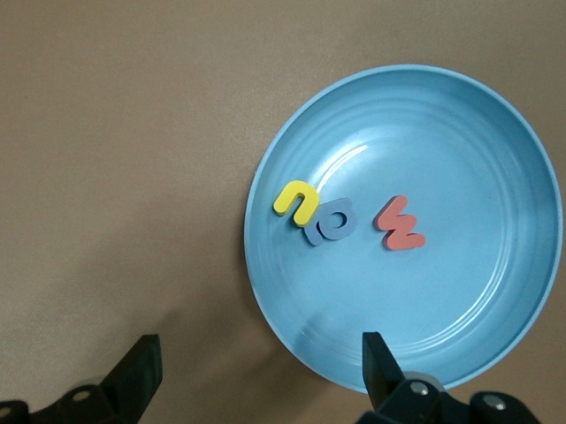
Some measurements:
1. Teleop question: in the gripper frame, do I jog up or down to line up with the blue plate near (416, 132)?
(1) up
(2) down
(1) up
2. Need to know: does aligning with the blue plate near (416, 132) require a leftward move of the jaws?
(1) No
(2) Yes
(1) No
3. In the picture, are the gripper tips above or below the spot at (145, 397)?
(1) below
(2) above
(2) above
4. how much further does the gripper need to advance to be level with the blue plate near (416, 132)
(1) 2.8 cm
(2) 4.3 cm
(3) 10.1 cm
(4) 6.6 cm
(4) 6.6 cm
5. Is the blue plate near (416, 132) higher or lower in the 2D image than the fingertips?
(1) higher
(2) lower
(1) higher
